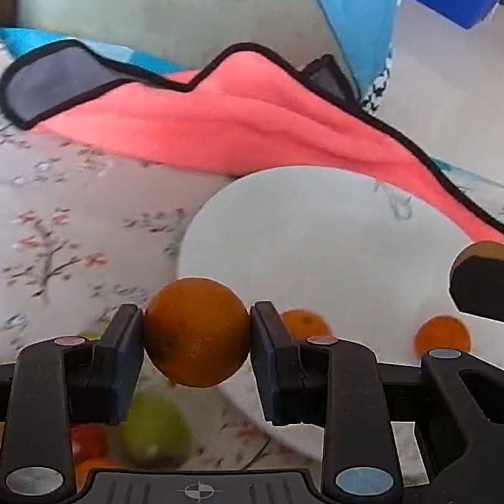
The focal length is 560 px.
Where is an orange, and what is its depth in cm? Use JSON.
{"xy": [198, 325], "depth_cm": 13.9}
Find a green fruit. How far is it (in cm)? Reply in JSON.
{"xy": [155, 437], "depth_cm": 20.5}
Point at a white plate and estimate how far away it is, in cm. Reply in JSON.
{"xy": [348, 247], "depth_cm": 33.5}
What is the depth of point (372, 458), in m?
0.065
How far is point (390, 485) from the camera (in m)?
0.059
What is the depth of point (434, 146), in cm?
108.7
